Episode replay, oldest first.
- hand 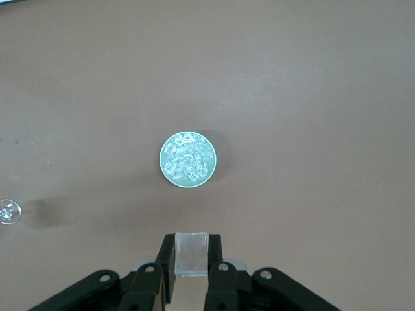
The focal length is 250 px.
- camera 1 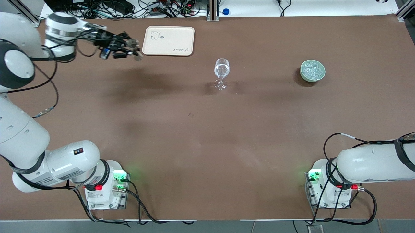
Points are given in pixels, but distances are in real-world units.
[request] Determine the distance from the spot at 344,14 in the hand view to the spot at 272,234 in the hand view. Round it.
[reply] 58 centimeters
